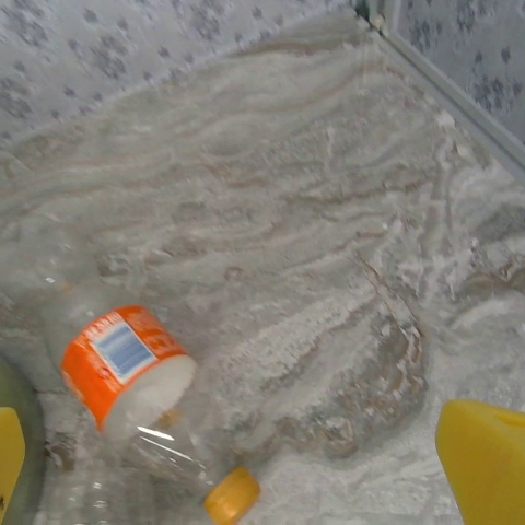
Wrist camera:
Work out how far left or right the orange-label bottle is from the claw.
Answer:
2.3 inches left
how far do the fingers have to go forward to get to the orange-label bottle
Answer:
5.4 inches
